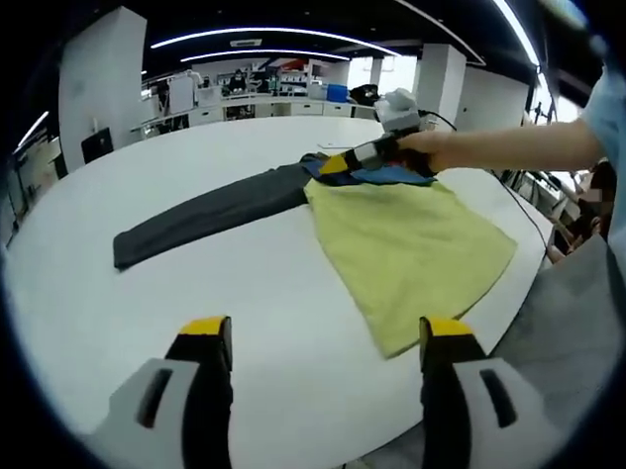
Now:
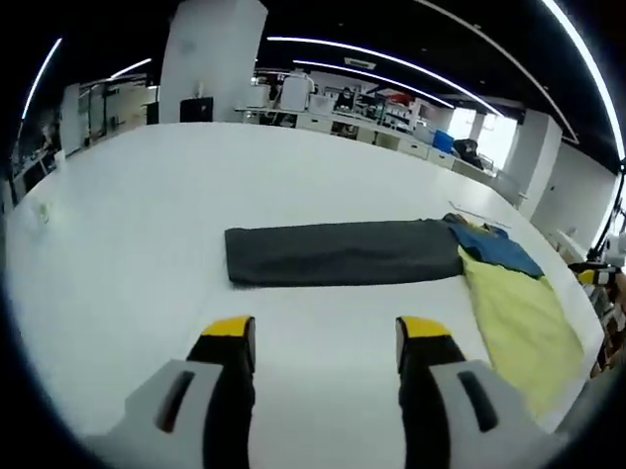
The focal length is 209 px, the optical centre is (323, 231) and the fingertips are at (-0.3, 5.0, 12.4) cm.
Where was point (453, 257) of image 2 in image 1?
[295, 191]
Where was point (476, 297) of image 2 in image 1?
[317, 218]
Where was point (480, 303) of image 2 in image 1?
[321, 222]
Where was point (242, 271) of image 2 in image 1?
[124, 258]
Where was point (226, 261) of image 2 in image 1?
[113, 257]
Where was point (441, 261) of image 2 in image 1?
[277, 198]
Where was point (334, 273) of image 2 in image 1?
[185, 234]
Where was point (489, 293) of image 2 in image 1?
[336, 211]
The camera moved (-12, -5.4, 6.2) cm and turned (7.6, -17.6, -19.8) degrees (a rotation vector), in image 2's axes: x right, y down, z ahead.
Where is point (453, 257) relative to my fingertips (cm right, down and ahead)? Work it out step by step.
Match in image 1: (295, 191)
Lens distortion: too large to triangulate
Estimated depth ≈ 26.6 cm
Right of the camera ≈ 19.3 cm
Down from the camera ≈ 4.0 cm
Offset = (right, down, depth) - fingertips = (19.3, 4.0, 26.6) - (-0.3, 5.0, 12.4) = (19.6, -1.0, 14.2) cm
Between the fingers? no
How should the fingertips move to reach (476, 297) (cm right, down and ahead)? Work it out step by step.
Match in image 1: (317, 218)
Lens distortion: too large to triangulate
Estimated depth ≈ 20.7 cm
Right of the camera ≈ 20.0 cm
Down from the camera ≈ 8.6 cm
Offset = (right, down, depth) - fingertips = (20.0, 8.6, 20.7) - (-0.3, 5.0, 12.4) = (20.3, 3.6, 8.3) cm
Between the fingers? no
